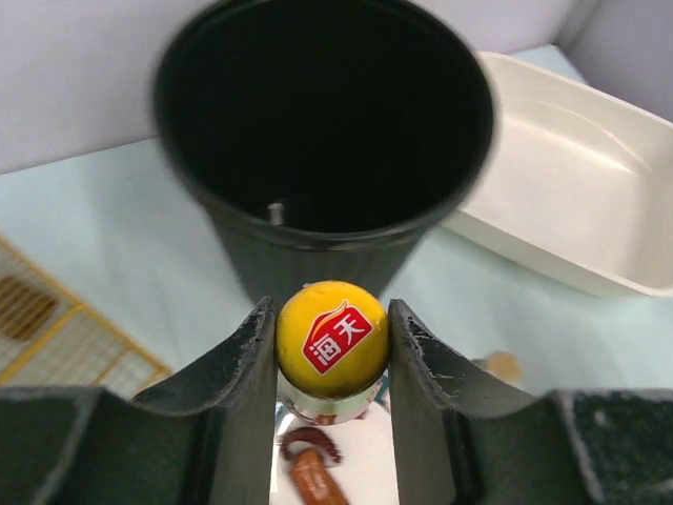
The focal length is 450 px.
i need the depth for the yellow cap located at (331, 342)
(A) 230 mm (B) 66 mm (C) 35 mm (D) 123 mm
D
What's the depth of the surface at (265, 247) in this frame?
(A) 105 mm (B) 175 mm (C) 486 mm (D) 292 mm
D
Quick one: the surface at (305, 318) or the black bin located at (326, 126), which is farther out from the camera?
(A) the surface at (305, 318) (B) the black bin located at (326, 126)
B
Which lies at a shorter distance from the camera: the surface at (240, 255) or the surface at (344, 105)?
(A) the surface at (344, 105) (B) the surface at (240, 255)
B
